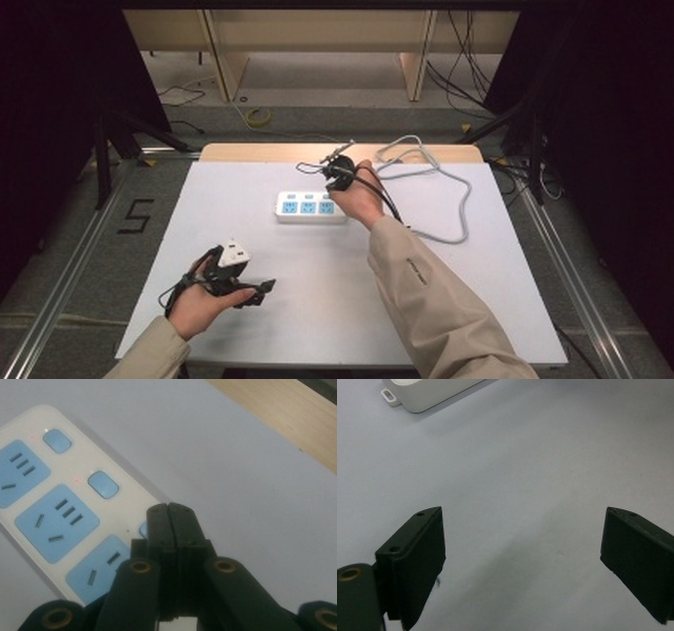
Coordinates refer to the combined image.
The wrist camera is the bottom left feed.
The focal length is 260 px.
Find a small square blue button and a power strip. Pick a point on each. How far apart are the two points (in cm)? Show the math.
Small square blue button: pixel (103, 485), depth ~ 15.0 cm
Power strip: pixel (41, 504), depth ~ 14.3 cm
Gap in the image plane ~ 3.6 cm
Depth gap = 15.0 - 14.3 = 0.7 cm
Straight-line distance = sqrt(gap in the image plane**2 + depth gap**2) = sqrt(3.6**2 + 0.7**2) = 3.7 cm
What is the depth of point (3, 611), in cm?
14.8
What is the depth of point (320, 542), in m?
0.177
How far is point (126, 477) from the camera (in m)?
0.154
